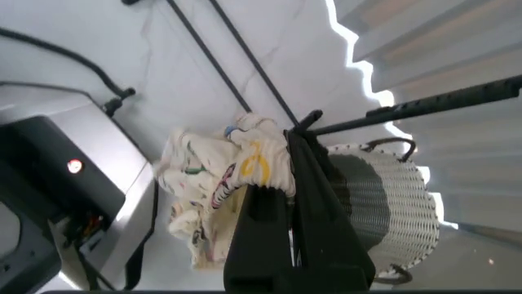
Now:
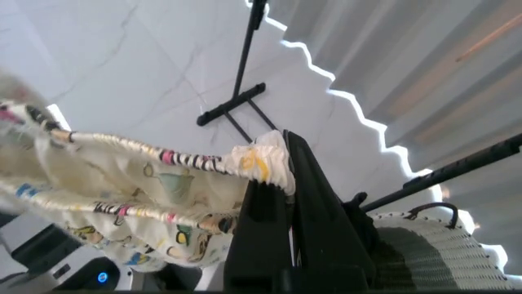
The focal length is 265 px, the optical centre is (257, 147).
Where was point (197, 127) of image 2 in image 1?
[123, 8]
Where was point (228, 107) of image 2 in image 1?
out of view
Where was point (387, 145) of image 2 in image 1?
[354, 60]
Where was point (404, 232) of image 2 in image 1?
[354, 159]
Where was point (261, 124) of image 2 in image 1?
[211, 14]
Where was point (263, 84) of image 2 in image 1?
out of view
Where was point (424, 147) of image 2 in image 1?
[391, 66]
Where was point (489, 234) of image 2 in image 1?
[424, 158]
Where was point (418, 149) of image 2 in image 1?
[384, 68]
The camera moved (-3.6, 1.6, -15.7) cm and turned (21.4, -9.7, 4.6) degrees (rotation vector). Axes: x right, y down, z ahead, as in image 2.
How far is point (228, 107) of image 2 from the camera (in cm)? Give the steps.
Match in image 1: out of view, so can't triangulate
Depth by eye ~ 123.8 cm
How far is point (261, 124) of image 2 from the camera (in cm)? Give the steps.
Match in image 1: (211, 14)
Lens distortion: small
With the camera's turn undone = (211, 14) rotated by (-21.4, 9.7, -4.6) degrees = (254, 126)
Parallax in x = 254 - 261 = -7 px, too small to triangulate
Depth by eye ~ 126.8 cm
